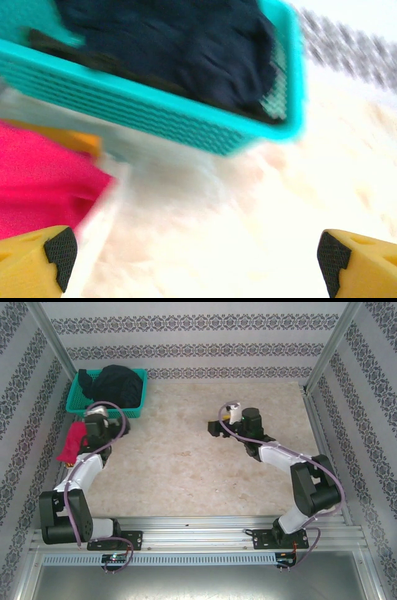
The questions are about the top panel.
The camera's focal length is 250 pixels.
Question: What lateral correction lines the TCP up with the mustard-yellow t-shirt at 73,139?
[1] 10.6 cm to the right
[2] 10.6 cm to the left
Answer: [2]

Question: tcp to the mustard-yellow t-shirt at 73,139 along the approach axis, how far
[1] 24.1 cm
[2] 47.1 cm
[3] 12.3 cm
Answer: [3]

